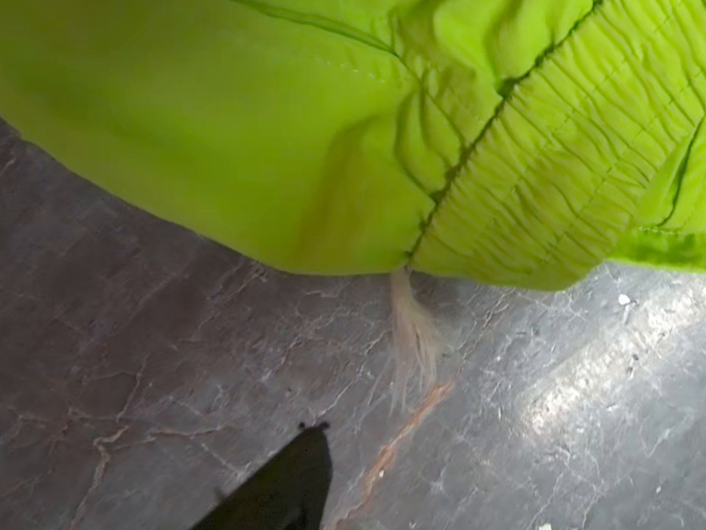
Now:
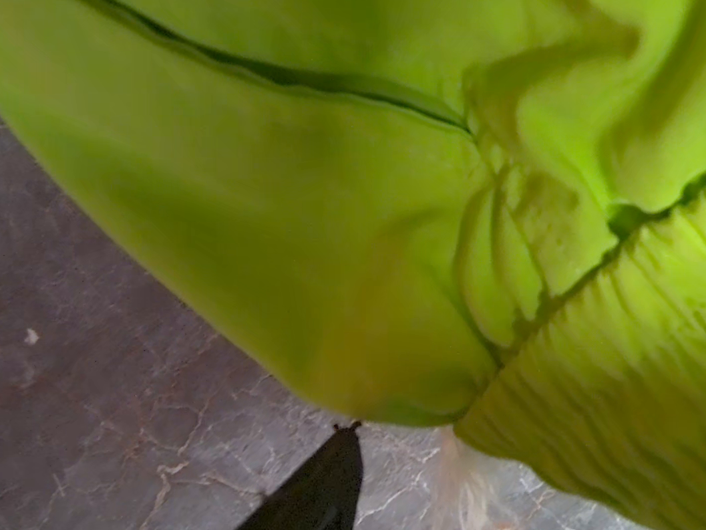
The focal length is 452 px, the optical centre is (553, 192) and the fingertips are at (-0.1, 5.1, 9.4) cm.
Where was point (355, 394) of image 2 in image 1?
[338, 257]
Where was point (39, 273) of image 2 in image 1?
out of view
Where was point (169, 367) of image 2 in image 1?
[97, 339]
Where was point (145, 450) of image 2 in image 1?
[77, 428]
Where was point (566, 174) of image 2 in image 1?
[466, 59]
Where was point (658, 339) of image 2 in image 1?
[535, 154]
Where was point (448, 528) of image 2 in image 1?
[394, 403]
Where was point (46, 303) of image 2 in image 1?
out of view
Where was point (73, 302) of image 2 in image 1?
out of view
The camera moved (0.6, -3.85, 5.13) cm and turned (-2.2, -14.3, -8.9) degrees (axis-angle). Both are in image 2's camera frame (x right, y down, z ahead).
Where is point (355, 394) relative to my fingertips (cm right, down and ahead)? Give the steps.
Match in image 1: (338, 257)
Lens distortion: small
Without the rotation = (338, 257) rotated by (2.2, 14.3, 8.9) degrees = (459, 212)
Shift in y = 212 - 394 = -182 px
Pixels from centre = 212 - 192 = 20 px
Depth = (focal length × move down - pixels from centre × move ahead) / shift = (452 × (-3.85) - 20 × 5.13) / (-182) = (-1740.2 - 102.6) / (-182) = -1842.8 / (-182) = 10.1 cm
Right of the camera ≈ -4.4 cm
Down from the camera ≈ 4.2 cm
From the fingertips = (right, down, depth) - fingertips = (-4.4, 4.2, 10.1) - (-0.1, 5.1, 9.4) = (-4.3, -0.9, 0.7) cm
Is that point where the fingertips would close? maybe
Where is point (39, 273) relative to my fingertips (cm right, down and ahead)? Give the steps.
Match in image 1: out of view, so can't triangulate
Estimated depth ≈ 17.1 cm
Right of the camera ≈ -19.5 cm
Down from the camera ≈ 2.9 cm
From the fingertips = (right, down, depth) - fingertips = (-19.5, 2.9, 17.1) - (-0.1, 5.1, 9.4) = (-19.4, -2.2, 7.7) cm
Is that point where the fingertips would close? no
